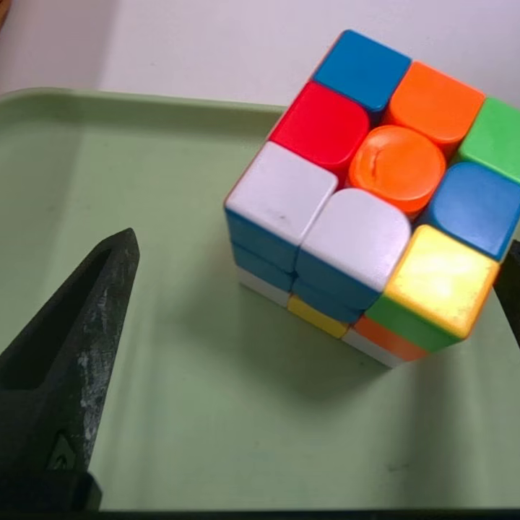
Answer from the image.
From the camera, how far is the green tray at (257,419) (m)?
0.138 meters.
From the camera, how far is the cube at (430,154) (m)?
0.103 meters.
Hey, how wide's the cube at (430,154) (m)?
0.056 meters.
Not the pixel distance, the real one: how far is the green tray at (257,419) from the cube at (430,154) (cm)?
8.8 centimeters.
